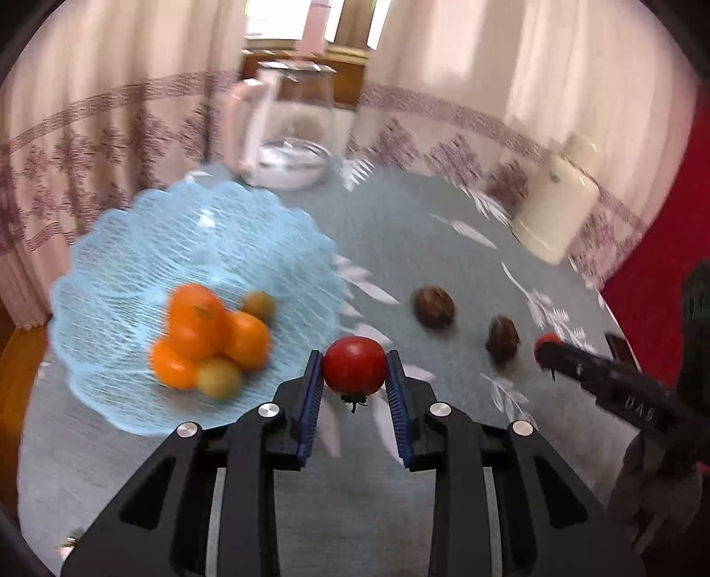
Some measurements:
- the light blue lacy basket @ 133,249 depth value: 0.182 metres.
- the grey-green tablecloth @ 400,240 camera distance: 0.328 metres.
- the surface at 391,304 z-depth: 0.250 metres.
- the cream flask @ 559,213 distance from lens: 0.361 metres.
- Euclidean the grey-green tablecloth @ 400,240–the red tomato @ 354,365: 0.246 metres.
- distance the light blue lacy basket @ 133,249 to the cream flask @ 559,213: 0.589 metres.
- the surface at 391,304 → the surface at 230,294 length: 0.143 metres.
